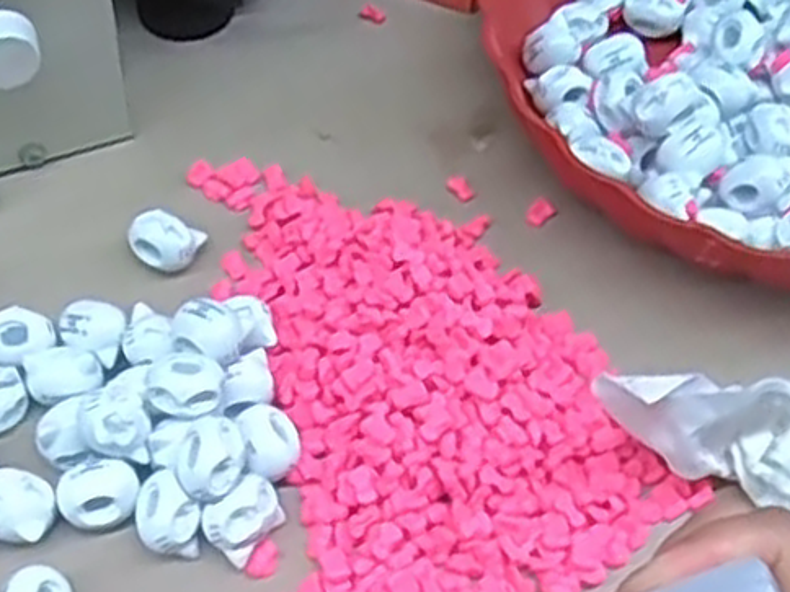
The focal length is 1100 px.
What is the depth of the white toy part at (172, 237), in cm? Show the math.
Opposite edges: (130, 223), (194, 259)
True size ~ 2.8 cm
Apparent size = sqrt((194 - 130)**2 + (259 - 223)**2) = 73 px
Depth = focal length * true size / apparent size = 1100 * 2.8 / 73 = 42.2 cm
